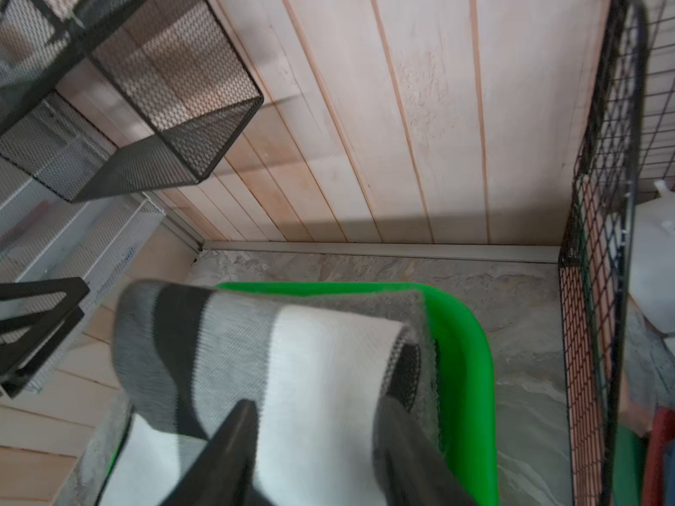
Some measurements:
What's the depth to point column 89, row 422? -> Point column 89, row 422 sits about 51.1 centimeters away.
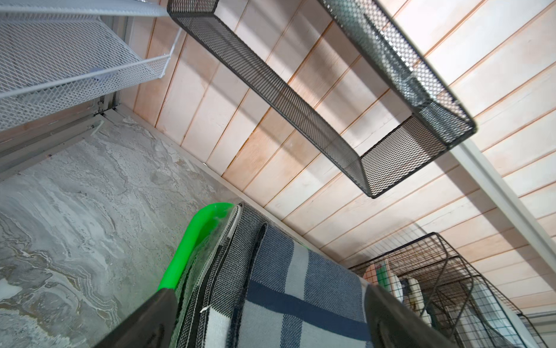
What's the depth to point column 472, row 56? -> Point column 472, row 56 sits about 31.2 centimeters away.
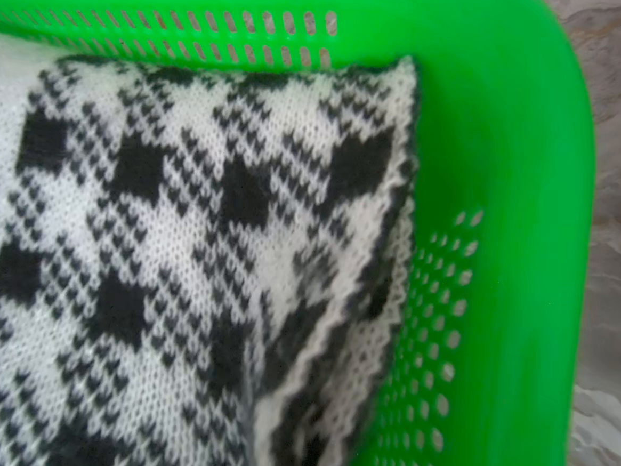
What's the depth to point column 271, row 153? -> Point column 271, row 153 sits about 11.6 centimeters away.
